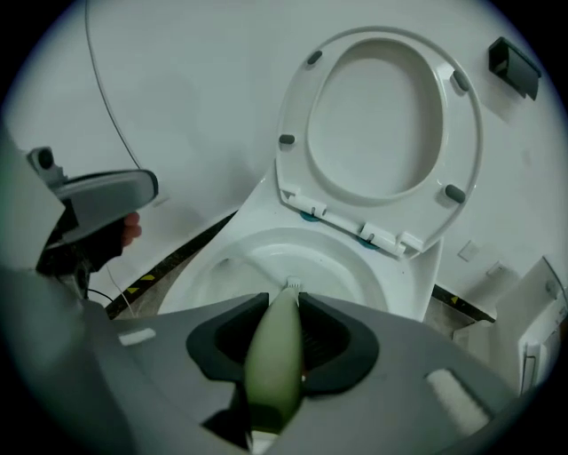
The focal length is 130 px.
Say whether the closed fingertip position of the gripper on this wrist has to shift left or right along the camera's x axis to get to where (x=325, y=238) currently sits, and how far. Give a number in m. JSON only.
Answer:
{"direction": "right", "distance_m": 0.096}

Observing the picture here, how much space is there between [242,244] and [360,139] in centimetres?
30.9

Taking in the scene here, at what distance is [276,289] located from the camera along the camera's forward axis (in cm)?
29.2

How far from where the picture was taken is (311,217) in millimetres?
294

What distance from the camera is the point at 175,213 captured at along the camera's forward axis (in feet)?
1.814

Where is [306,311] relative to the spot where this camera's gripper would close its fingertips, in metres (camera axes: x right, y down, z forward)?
(0.024, 0.010, -0.016)

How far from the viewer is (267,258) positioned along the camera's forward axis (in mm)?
317

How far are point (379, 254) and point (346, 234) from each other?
3.08 inches

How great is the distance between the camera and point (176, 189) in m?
0.516

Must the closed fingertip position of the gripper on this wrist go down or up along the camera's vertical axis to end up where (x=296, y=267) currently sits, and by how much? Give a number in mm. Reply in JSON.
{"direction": "down", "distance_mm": 43}

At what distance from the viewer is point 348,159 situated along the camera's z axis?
0.221 m

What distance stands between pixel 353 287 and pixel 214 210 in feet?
2.550

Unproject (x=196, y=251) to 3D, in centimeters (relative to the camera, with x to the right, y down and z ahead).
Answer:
(-51.6, 14.1, 71.0)

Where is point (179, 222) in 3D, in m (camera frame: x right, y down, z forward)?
(-0.532, -0.024, 0.588)

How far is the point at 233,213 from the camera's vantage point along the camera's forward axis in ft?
2.847

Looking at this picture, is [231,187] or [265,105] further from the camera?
[231,187]

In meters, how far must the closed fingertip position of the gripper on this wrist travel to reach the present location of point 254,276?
0.209

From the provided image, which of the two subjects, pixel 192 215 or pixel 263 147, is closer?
pixel 192 215

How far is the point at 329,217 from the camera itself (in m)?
0.274

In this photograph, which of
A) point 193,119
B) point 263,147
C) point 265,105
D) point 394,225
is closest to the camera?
point 394,225

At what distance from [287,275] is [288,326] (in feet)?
0.739

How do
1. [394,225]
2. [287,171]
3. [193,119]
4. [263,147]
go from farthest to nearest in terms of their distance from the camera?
[263,147] > [193,119] > [287,171] > [394,225]

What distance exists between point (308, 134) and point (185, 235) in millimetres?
752

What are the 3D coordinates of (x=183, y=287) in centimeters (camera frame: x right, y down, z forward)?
(-17.3, 10.4, 18.8)

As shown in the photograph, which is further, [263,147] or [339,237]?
[263,147]

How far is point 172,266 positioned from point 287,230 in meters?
0.719

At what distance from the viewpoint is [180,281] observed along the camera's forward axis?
0.193 meters
